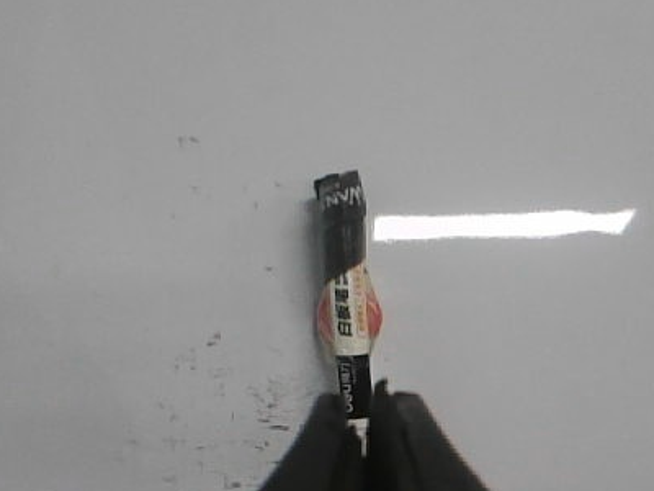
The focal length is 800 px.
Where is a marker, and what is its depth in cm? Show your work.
Location: (347, 311)
Opposite edges: (317, 304), (377, 303)
Size in pixels = sqrt((377 - 317)^2 + (304 - 303)^2) = 60 px
Actual size: about 2.7 cm
Depth = focal length * actual size / size in pixels = 800 * 2.7 / 60 = 36.0 cm
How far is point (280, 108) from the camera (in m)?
0.366
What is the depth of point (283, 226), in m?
0.368
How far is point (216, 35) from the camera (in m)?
0.363
